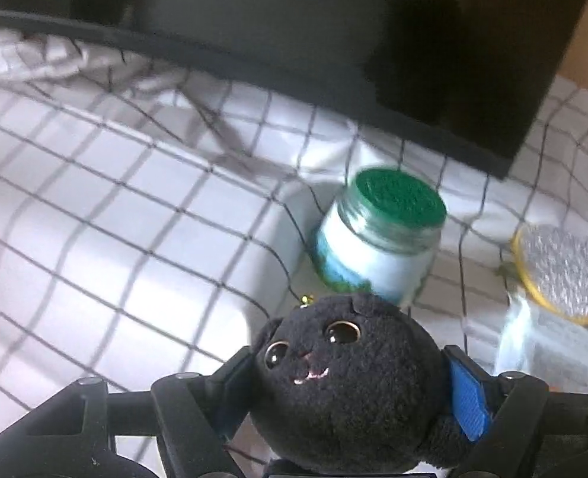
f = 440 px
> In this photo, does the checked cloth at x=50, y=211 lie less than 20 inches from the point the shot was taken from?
yes
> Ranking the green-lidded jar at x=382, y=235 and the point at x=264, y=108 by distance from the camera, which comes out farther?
the point at x=264, y=108
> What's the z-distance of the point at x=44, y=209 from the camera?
10.0 inches
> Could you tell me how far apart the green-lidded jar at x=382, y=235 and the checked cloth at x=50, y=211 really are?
8.3 inches
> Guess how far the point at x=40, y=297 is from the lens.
9.2 inches
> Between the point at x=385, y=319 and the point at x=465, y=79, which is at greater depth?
the point at x=465, y=79
